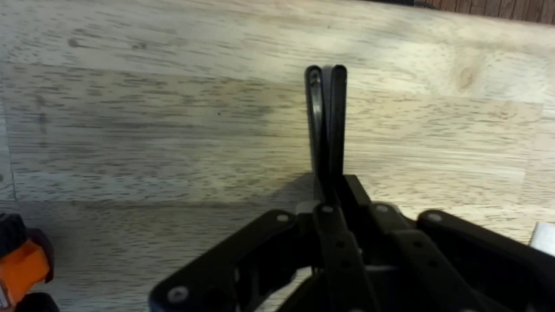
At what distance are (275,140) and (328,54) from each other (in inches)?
2.01

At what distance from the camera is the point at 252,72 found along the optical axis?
15.6 centimetres

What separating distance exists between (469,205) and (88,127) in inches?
8.47

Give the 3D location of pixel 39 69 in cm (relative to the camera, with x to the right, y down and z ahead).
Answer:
(-10.6, -4.0, 14.1)

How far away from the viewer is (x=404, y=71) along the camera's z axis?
0.170 meters

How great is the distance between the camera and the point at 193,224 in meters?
0.168

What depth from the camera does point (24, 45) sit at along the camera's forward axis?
139mm

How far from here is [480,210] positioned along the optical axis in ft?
0.646

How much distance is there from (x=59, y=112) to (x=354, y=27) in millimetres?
147

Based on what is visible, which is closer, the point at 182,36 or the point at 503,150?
the point at 182,36

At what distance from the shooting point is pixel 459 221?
11.8 centimetres

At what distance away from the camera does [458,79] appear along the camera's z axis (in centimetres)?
17.6

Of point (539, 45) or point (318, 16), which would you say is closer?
point (318, 16)

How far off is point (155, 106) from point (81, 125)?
0.035 metres

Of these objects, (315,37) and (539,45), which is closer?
(315,37)

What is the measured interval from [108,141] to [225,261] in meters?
0.095

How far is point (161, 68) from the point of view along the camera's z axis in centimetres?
14.9

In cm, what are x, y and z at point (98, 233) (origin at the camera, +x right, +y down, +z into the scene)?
(-9.2, 3.8, 16.1)

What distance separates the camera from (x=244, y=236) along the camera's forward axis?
109 mm

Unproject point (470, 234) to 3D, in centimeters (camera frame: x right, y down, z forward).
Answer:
(6.6, 2.6, 11.0)

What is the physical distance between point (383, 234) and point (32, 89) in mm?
161
